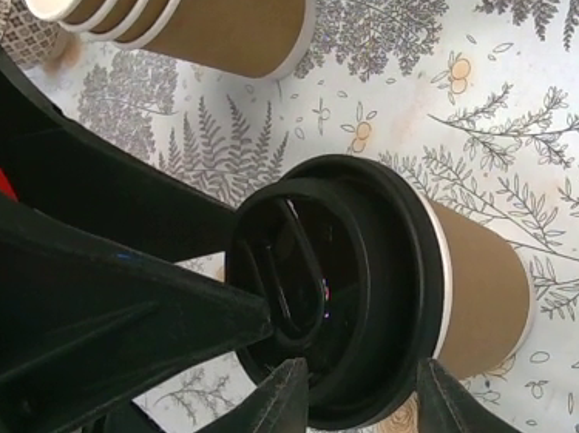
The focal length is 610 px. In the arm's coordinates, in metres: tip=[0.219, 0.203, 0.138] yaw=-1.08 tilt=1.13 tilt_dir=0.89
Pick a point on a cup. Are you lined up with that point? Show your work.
Cup: at (237, 17)
Going straight down, the gripper lands at: (562, 367)
Gap right in the picture ≈ -0.140 m
Gap up in the picture ≈ 0.177 m
Picture right, in the arm's axes = (cos(yaw), sin(yaw)) = (cos(-1.08), sin(-1.08)) = (0.471, -0.882)
Picture up, in the arm's axes = (-sin(yaw), cos(yaw)) = (0.882, 0.471)
Move = gap right × picture right + gap up × picture up = -0.140 × (0.471, -0.882) + 0.177 × (0.882, 0.471) = (0.090, 0.207) m
Goal = tip + move = (0.219, 0.203) + (0.090, 0.207) = (0.309, 0.410) m
Length of the move = √(0.090² + 0.207²) = 0.226 m
Lined up (within 0.02 m)? 0.226 ≥ 0.02, so no
